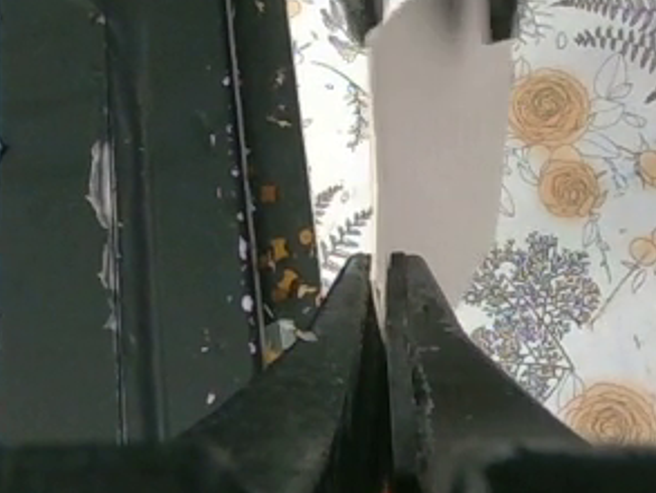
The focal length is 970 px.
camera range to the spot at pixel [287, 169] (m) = 0.461
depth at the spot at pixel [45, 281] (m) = 0.455
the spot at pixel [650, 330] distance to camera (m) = 0.397
